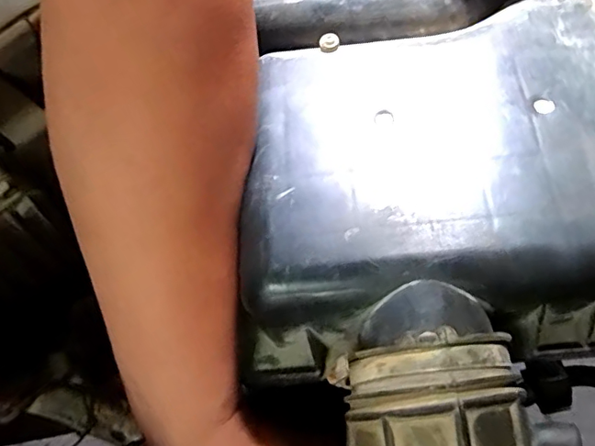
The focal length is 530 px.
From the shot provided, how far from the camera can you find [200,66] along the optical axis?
8.54 inches

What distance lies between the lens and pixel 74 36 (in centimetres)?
21.6

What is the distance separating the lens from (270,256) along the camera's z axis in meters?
0.237

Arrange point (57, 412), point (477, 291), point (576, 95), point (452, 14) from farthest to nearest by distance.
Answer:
point (57, 412), point (452, 14), point (576, 95), point (477, 291)

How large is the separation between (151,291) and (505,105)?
0.189 m

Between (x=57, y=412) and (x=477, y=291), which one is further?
(x=57, y=412)

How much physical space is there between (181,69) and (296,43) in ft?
0.309

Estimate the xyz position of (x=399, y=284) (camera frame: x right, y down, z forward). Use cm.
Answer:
(4.4, 2.5, 22.5)

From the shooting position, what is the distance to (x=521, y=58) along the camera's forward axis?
0.858 ft

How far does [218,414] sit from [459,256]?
0.456ft

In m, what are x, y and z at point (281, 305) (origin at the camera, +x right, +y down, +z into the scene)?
(-0.006, 0.035, 0.237)

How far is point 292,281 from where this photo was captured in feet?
0.760

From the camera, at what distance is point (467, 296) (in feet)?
0.738

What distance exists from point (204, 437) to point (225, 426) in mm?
11

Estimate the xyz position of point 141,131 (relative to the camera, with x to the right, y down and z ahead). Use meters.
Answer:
(-0.063, -0.038, 0.221)

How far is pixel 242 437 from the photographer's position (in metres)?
0.274

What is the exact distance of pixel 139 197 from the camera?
0.757 feet

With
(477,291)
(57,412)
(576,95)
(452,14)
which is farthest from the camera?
(57,412)

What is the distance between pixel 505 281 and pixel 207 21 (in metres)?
0.164

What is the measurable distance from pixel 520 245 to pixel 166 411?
7.13 inches

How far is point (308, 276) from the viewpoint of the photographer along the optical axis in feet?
0.758
